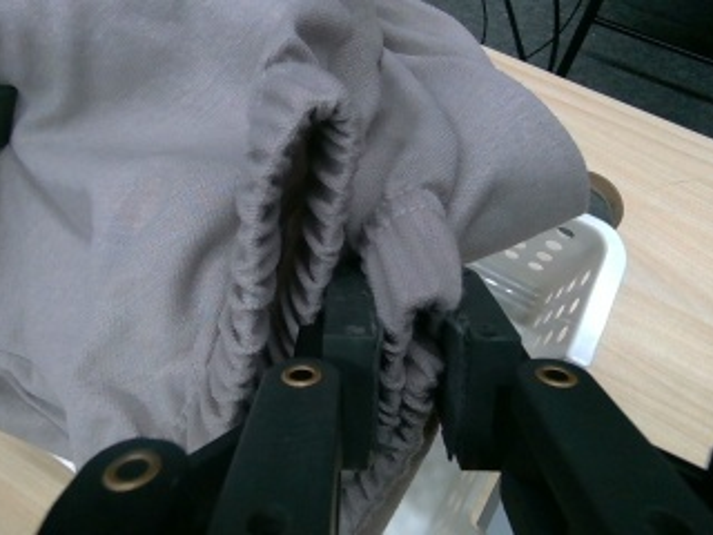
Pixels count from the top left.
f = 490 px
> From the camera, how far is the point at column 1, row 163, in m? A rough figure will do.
The point at column 1, row 163 sits about 0.17 metres away.
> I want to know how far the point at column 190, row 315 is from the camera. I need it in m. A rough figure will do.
About 0.11 metres from the camera.
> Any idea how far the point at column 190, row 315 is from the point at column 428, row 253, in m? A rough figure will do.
Best guess: 0.06 metres.
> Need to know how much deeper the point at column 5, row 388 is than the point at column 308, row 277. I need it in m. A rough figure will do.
Something like 0.09 metres.
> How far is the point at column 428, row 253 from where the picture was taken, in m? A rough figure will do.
0.09 metres from the camera.
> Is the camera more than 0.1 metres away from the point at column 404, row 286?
No
